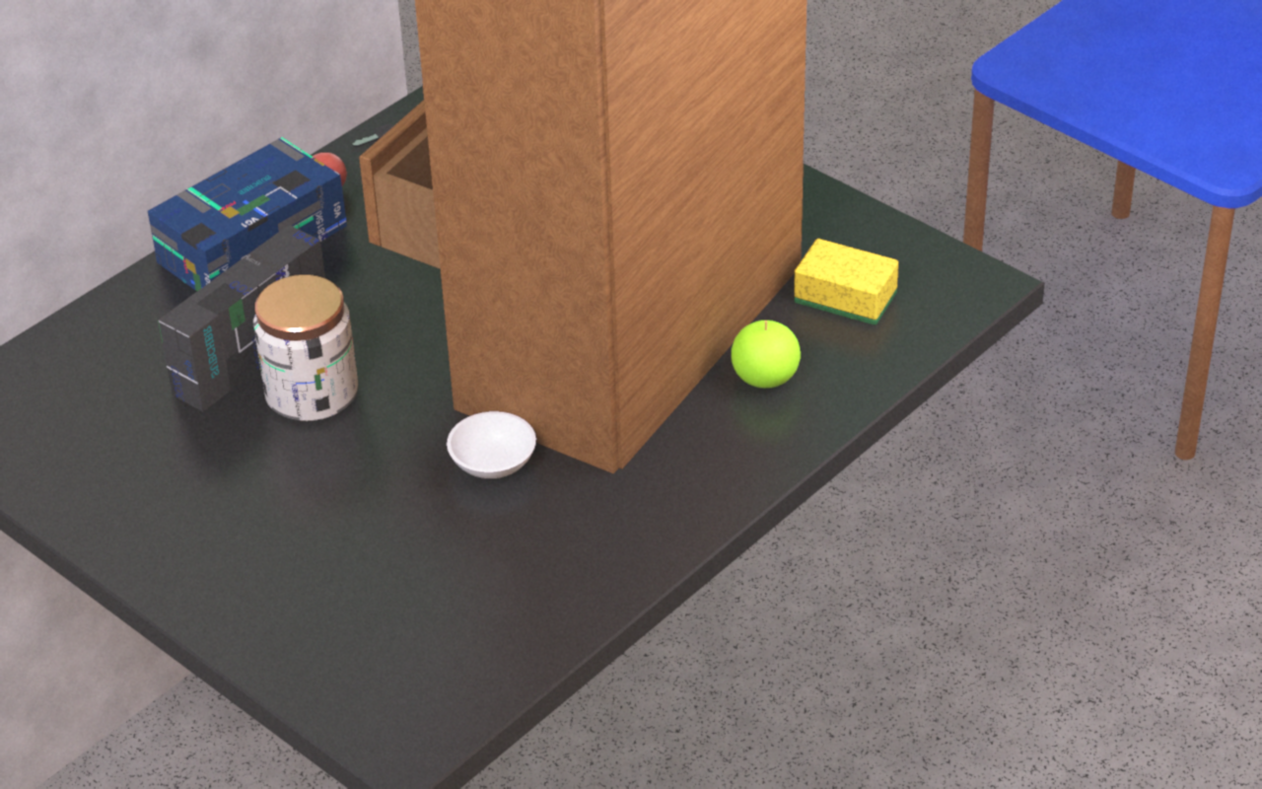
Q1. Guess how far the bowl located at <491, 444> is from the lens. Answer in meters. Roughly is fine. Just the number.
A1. 2.3

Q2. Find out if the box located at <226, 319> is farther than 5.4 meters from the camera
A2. Nope

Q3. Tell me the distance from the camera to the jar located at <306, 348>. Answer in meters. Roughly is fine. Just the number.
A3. 2.3

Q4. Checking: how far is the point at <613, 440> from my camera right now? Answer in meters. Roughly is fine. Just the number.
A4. 2.3

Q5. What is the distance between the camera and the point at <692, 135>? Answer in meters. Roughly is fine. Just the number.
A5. 2.2

